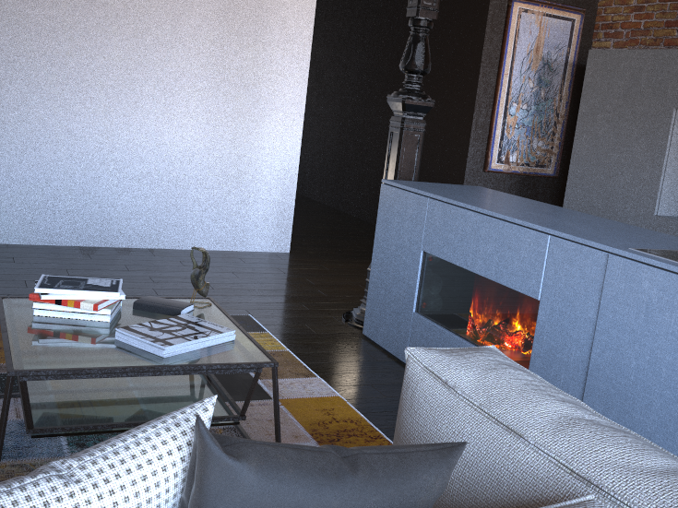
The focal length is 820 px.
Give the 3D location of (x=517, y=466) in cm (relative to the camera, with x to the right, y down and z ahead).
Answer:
(33, 39, 151)

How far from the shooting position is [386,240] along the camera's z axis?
4122mm

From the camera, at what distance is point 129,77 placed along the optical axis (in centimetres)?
562

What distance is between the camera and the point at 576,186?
622cm

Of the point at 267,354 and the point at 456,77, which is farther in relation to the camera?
the point at 456,77

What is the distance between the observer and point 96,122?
5.60 metres

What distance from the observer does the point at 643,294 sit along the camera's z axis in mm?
2554

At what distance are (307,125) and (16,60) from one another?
507cm

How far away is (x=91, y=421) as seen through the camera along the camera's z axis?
243 cm

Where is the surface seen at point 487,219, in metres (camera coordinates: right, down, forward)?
(0.61, -0.14, 3.33)

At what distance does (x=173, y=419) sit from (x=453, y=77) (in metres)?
6.31

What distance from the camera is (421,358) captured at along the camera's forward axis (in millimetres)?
1924

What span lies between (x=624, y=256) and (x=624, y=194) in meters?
3.33

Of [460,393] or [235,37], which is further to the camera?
[235,37]

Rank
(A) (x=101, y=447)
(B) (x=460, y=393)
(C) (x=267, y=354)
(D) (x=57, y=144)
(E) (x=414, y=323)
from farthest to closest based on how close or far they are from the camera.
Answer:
(D) (x=57, y=144) → (E) (x=414, y=323) → (C) (x=267, y=354) → (B) (x=460, y=393) → (A) (x=101, y=447)

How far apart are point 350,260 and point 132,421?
13.3ft

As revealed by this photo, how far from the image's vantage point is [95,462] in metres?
1.07

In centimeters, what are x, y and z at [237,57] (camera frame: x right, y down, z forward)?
(-73, -141, 589)

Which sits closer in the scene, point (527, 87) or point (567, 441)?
point (567, 441)

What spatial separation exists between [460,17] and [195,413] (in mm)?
6384

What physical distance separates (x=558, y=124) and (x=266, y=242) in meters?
2.81

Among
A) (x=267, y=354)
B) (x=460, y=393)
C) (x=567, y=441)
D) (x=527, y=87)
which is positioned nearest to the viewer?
(x=567, y=441)

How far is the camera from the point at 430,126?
7.42 metres
